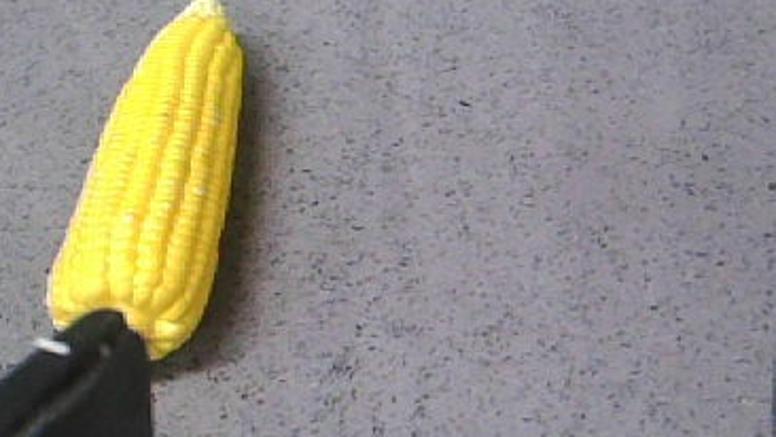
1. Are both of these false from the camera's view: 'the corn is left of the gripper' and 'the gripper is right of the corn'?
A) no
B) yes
A
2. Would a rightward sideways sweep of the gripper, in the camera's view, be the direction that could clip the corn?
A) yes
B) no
B
